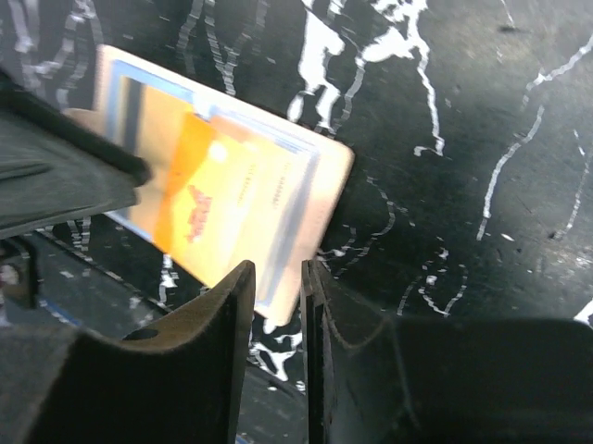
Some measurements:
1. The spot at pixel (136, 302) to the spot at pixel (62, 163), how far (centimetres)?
14.5 cm
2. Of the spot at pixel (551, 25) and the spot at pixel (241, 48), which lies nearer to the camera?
the spot at pixel (551, 25)
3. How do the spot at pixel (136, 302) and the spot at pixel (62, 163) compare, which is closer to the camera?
the spot at pixel (62, 163)
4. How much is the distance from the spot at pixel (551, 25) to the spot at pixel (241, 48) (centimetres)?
12.4 cm
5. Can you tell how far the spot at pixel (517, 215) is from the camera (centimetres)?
14.1 cm
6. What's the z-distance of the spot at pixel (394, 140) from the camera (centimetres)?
15.4 cm
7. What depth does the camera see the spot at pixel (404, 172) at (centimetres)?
15.5 cm
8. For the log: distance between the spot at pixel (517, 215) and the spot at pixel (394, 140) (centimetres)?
5.7 cm
